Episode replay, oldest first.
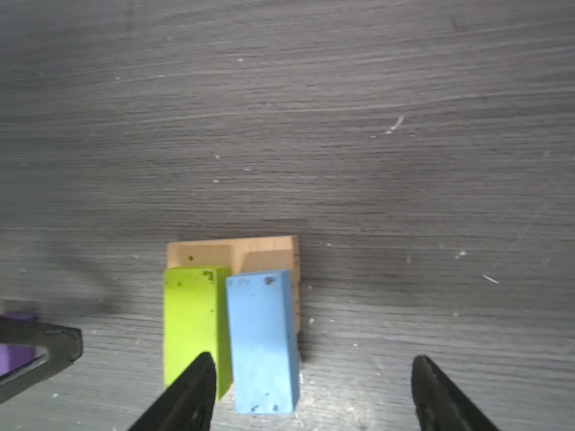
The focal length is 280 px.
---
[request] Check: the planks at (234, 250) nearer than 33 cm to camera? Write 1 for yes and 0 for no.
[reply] 1
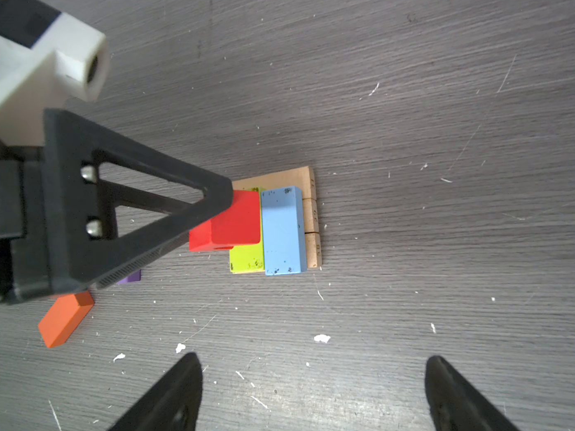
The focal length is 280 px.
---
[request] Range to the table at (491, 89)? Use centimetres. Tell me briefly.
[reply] About 17.9 cm from the camera.
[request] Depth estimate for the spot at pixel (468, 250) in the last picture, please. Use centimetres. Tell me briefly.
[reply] Approximately 17.8 cm.
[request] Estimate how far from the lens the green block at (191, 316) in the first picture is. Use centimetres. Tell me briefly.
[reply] Its depth is about 14.7 cm.
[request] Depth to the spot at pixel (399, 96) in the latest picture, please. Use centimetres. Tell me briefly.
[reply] Estimated at 20.6 cm.
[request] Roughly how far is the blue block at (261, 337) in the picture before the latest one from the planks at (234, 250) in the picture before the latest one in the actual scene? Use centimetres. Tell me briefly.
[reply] They're about 4.5 cm apart.
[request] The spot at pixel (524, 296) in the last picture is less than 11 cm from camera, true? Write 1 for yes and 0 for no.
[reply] 0
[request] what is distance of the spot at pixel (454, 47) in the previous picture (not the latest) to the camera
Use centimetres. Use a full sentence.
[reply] The camera is 13.8 cm from the spot at pixel (454, 47) in the previous picture (not the latest).
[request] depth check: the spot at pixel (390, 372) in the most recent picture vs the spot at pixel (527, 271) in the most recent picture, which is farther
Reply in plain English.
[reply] Probably the spot at pixel (390, 372) in the most recent picture.
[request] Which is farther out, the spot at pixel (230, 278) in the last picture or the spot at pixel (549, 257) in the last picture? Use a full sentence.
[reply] The spot at pixel (230, 278) in the last picture is more distant.
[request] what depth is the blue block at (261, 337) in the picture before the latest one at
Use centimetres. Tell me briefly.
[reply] About 13.6 cm from the camera.
